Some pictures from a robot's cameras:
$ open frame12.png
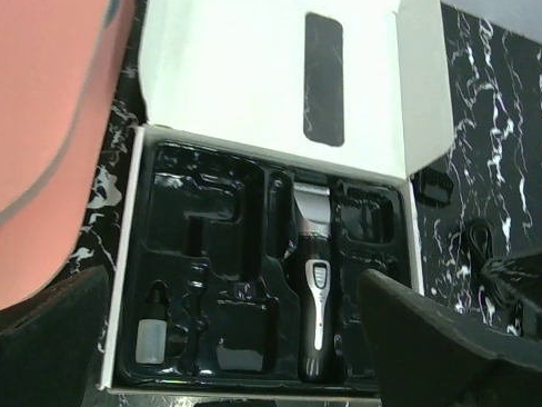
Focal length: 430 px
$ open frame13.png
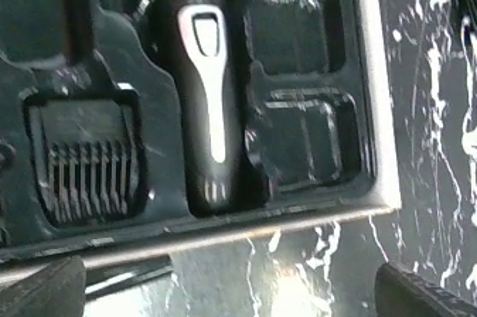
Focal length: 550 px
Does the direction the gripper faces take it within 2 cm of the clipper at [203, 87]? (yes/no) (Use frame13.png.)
No.
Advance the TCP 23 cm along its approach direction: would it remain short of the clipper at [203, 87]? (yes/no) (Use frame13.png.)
No.
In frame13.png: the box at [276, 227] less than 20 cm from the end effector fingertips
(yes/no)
Yes.
